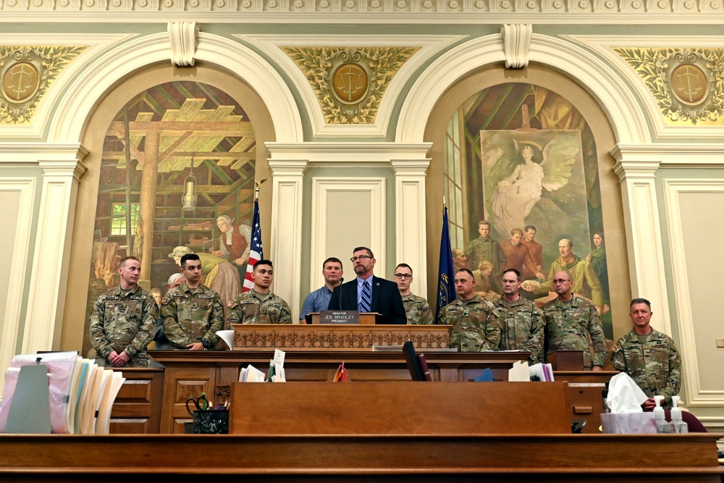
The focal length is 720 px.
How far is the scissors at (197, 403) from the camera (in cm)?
338.7
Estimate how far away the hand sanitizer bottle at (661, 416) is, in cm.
283.6
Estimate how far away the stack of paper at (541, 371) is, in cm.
324.2
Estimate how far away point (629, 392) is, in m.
3.178
